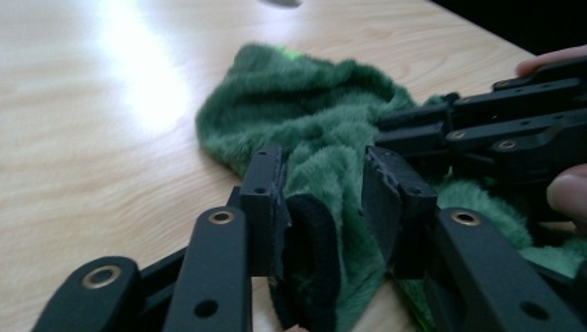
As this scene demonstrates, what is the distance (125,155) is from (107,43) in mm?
119

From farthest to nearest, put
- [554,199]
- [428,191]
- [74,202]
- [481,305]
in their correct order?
[74,202], [554,199], [428,191], [481,305]

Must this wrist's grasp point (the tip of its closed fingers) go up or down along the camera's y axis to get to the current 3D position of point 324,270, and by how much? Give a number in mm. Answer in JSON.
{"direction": "down", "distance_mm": 25}

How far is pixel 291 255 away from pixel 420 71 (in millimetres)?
255

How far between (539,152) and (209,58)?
211mm

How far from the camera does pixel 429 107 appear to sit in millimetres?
164

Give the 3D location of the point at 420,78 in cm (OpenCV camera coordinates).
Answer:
(11.7, -8.2, 27.8)

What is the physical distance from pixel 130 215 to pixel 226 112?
0.07 metres

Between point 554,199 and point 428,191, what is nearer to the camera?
point 428,191

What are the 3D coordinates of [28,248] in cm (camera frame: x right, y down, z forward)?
(-10.0, 3.1, 11.2)

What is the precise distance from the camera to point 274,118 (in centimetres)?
18.0

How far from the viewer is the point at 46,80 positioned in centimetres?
17.7

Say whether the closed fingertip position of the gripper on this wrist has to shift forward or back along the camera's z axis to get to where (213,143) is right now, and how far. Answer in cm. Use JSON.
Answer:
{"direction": "forward", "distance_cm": 4.5}

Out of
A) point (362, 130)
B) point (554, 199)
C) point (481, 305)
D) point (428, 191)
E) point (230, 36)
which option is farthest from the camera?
point (230, 36)

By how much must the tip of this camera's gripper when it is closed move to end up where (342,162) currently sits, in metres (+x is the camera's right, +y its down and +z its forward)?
(0.011, -0.009, 0.015)

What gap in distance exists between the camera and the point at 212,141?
161mm

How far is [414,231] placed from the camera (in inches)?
2.97

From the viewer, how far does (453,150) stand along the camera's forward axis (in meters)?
0.12

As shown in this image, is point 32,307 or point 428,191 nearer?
point 428,191

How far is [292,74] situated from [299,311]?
13.0 centimetres

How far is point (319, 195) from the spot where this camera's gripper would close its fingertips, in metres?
0.004

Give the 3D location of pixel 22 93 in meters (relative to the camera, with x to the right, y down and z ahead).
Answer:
(-0.151, -0.041, 0.166)

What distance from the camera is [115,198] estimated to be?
0.437 feet

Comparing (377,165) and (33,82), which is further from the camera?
(33,82)

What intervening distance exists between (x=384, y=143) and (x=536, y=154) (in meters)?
0.06

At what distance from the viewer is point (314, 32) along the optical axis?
305 millimetres

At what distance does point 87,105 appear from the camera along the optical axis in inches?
6.67
